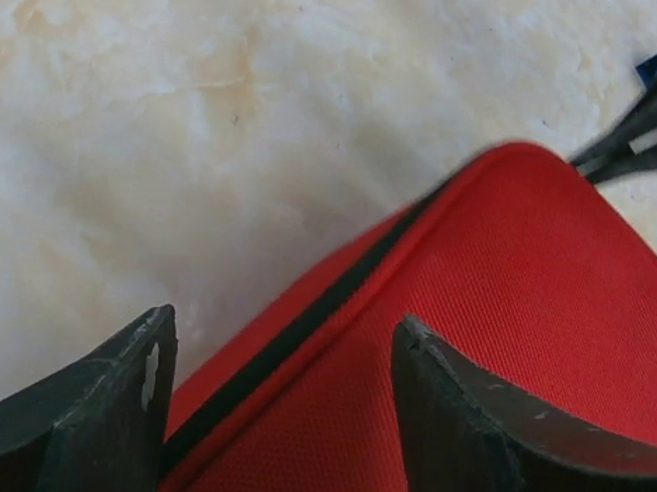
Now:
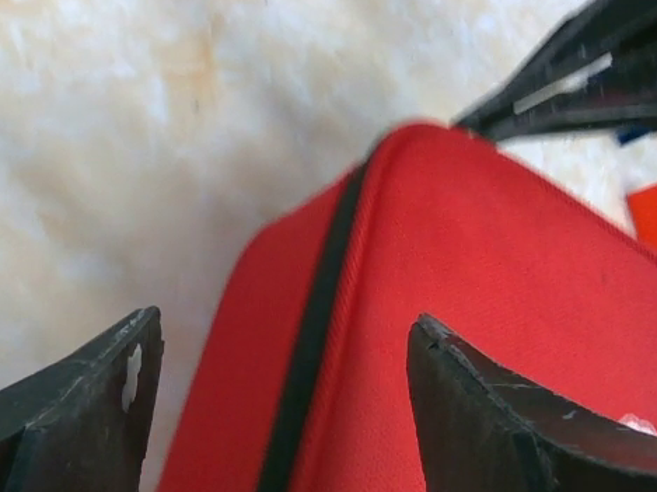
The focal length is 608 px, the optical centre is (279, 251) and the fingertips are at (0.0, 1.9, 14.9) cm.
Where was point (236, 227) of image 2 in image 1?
[281, 242]
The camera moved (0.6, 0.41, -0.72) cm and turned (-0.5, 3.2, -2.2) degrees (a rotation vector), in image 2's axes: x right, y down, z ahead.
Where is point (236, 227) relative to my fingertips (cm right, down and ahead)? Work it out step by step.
In image 1: (281, 242)
Lens distortion: small, but the shift is too small to rely on once the turn is undone
Depth: about 28.2 cm
Right of the camera = (x - centre x) * depth / focal length = (236 - 279) * 28.2 / 608 = -2.0 cm
Down from the camera = (y - centre y) * depth / focal length = (227 - 251) * 28.2 / 608 = -1.1 cm
Offset = (right, down, depth) - fingertips = (-2.0, -1.1, 28.2) - (0.0, 1.9, 14.9) = (-2.0, -3.0, 13.3) cm
If I closed now, would that point be between the fingertips? no
